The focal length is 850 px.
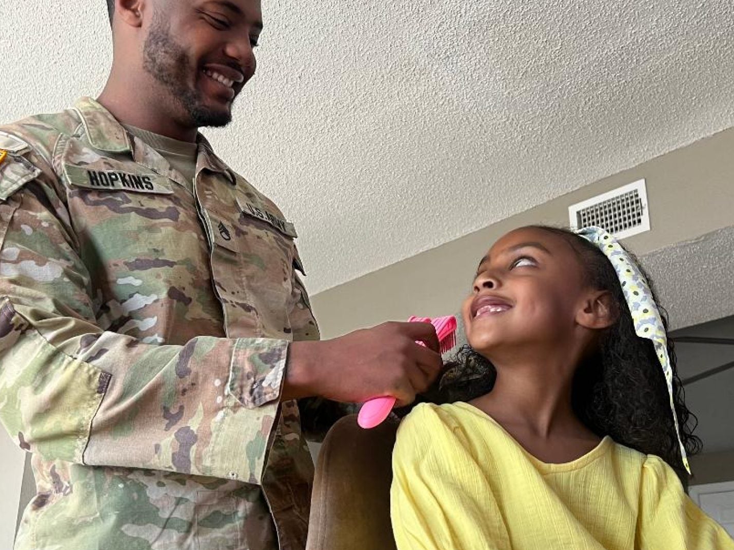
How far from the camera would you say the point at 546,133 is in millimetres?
2698

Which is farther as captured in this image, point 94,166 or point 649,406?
point 649,406

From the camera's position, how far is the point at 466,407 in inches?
49.0

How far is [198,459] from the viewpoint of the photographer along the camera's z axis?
845 millimetres

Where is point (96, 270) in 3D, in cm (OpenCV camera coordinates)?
(-33, -1, 104)

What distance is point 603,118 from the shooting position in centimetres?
261

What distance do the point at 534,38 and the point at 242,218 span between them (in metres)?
1.34

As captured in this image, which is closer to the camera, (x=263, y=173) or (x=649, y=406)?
(x=649, y=406)

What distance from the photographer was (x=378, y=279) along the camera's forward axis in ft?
12.3

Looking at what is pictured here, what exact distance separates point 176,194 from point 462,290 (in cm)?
230

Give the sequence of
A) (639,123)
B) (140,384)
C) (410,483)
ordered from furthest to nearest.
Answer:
(639,123) > (410,483) > (140,384)

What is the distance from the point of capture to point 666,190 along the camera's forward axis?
275 centimetres

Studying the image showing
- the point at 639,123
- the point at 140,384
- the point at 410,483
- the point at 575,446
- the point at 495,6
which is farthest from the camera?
the point at 639,123

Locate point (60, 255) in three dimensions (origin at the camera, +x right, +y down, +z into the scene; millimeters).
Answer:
(-342, -22, 949)

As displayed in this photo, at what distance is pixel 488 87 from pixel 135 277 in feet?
5.53

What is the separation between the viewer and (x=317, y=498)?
1.03m

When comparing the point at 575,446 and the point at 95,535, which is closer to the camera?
the point at 95,535

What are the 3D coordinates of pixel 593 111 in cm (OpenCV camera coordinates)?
(70, -50, 259)

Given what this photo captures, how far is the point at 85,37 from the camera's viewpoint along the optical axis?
234 centimetres

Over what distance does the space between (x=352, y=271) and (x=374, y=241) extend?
336mm

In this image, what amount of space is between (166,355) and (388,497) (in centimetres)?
39

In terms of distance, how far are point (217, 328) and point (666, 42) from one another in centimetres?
171

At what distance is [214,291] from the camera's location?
3.57ft
